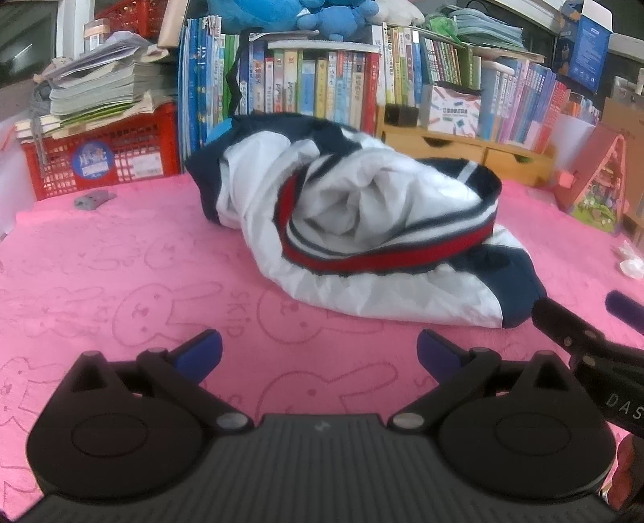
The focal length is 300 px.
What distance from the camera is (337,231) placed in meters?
0.322

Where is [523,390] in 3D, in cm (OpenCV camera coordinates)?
(5.2, 3.4, 5.9)

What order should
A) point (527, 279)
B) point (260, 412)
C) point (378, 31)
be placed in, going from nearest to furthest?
point (260, 412), point (527, 279), point (378, 31)

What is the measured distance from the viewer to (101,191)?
0.411 meters

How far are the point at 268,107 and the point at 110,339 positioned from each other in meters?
0.449

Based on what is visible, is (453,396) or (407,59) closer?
(453,396)

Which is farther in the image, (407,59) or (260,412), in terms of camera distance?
(407,59)

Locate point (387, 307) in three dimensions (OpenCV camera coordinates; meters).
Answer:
(0.053, 0.038, 0.235)

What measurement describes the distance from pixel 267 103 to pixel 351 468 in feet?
1.789

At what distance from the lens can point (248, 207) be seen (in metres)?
0.268

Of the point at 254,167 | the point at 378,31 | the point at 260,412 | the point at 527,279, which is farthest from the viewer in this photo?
the point at 378,31

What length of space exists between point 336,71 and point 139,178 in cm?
40.7

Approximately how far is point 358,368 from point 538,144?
740 millimetres

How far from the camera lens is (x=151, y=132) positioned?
418mm

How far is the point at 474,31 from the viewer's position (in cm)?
45.2

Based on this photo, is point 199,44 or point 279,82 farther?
point 279,82

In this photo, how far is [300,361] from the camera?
0.689 ft

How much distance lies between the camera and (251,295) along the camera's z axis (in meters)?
0.260

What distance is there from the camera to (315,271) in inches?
10.48

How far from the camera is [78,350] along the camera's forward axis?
7.22 inches

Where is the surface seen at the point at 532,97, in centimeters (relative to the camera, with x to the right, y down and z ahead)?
(50.3, -39.0, 50.5)

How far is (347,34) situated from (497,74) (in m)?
0.327

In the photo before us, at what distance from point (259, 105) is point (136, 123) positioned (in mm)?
222
